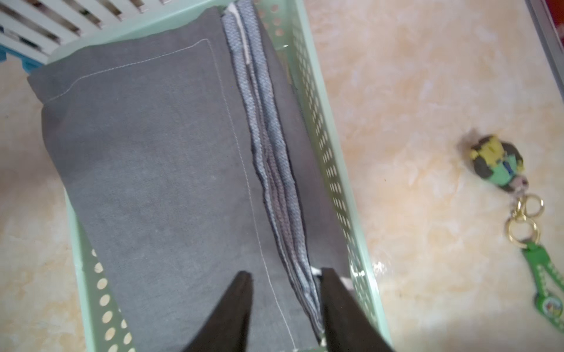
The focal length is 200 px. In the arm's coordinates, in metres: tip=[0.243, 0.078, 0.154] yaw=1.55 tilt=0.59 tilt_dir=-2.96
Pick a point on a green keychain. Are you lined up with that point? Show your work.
Green keychain: at (500, 164)
Spot straight below the gripper: (298, 234)
Error right in the picture ≈ 0.202 m
Error up in the picture ≈ 0.071 m
Picture right, in the arm's axes = (cos(yaw), sin(yaw)) = (cos(1.55), sin(1.55)) = (0.021, 1.000)
Picture up, in the arm's axes = (-sin(yaw), cos(yaw)) = (-1.000, 0.021)
Move = error right × picture right + error up × picture up = 0.202 × (0.021, 1.000) + 0.071 × (-1.000, 0.021) = (-0.067, 0.203) m
Goal = tip + move = (0.243, 0.078) + (-0.067, 0.203) = (0.176, 0.281) m
Distance to move = √((-0.067)² + 0.203²) = 0.214 m
Lined up (within 0.02 m)? 0.214 ≥ 0.02, so no
